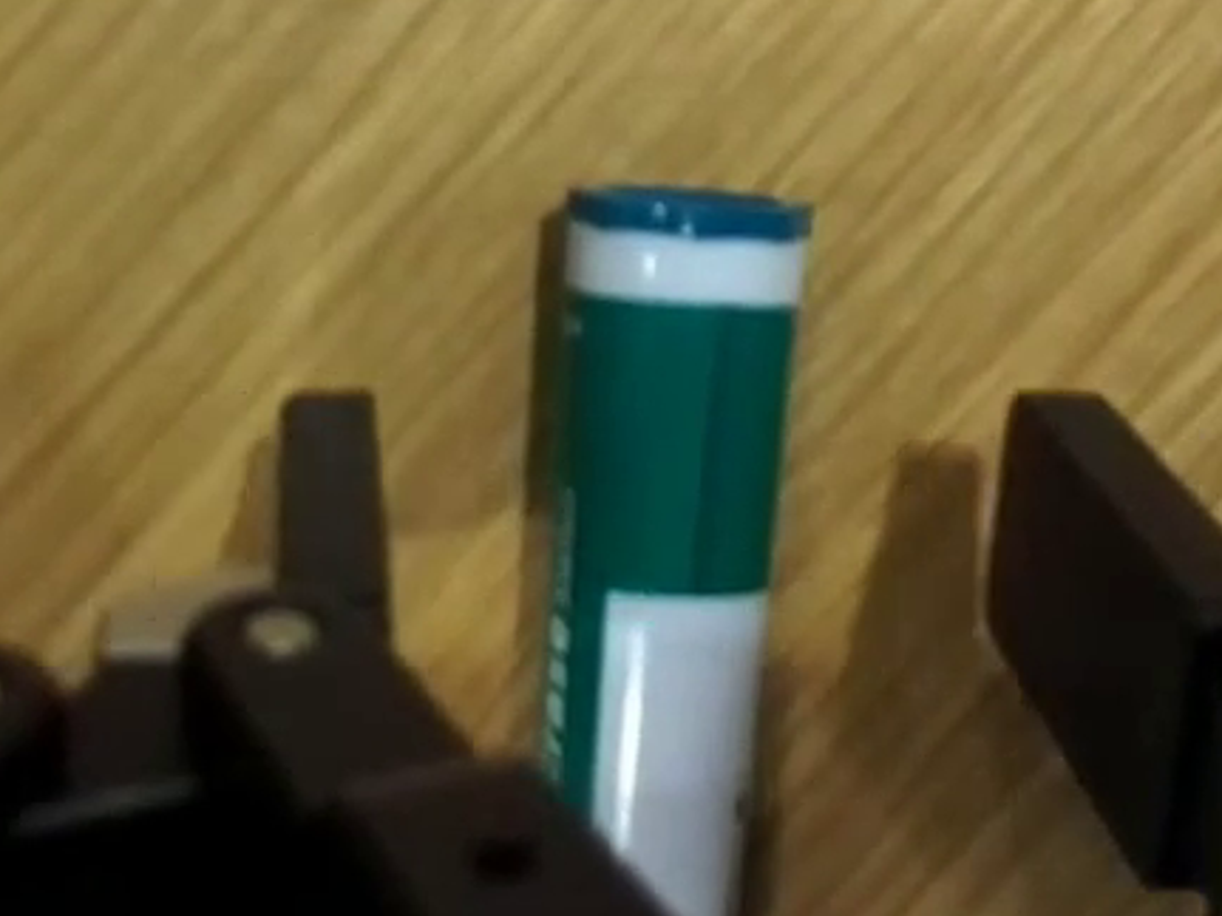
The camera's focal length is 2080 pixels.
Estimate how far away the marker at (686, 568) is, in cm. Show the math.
Actual size ≈ 1.7 cm
Edge pixels: (553, 554), (770, 577)
Apparent size = √((770 - 553)² + (577 - 554)²) = 218 px
Distance = focal length · actual size / apparent size = 2080 · 1.7 / 218 = 16.2 cm
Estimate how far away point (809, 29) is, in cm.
17.6
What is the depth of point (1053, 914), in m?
0.189
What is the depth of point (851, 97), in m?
0.177
